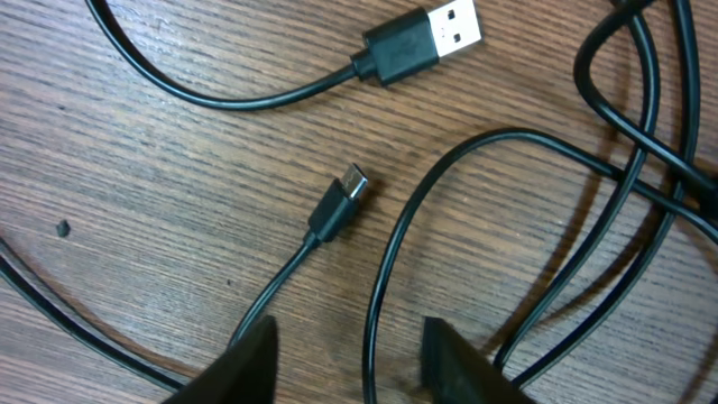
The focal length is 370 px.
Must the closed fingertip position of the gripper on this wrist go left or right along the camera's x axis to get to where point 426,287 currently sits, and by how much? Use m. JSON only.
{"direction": "right", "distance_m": 0.023}

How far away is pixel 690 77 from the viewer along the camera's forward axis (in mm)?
98

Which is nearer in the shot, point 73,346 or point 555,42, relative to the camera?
point 555,42

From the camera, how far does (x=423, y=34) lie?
0.095m

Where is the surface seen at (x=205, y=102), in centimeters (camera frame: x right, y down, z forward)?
(-4.3, -2.9, 10.6)

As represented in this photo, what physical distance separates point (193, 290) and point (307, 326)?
0.039 m

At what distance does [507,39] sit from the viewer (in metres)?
0.101

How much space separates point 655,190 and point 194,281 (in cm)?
14.2

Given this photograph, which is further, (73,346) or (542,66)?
(73,346)

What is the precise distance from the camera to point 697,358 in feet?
0.374

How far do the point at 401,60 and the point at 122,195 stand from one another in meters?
0.094

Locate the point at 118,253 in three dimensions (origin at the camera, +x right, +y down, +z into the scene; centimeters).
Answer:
(-7.6, 1.7, 11.6)

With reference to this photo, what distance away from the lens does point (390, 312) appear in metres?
0.116

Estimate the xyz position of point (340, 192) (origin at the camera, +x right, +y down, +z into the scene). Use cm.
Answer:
(-0.4, -0.2, 10.2)

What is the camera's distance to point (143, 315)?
0.392ft

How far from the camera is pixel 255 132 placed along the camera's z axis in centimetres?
10.8

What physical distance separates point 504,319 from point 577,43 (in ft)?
0.275

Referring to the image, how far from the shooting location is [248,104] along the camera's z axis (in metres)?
0.105

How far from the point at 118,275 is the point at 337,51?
0.099 meters

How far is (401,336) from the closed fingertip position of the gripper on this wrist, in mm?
28

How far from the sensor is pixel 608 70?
101mm

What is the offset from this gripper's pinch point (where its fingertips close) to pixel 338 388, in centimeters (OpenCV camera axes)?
(-0.5, 2.8, 2.6)

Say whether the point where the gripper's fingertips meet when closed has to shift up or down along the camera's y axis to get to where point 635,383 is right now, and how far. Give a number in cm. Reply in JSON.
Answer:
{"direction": "down", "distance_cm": 2.4}

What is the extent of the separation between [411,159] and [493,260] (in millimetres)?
40
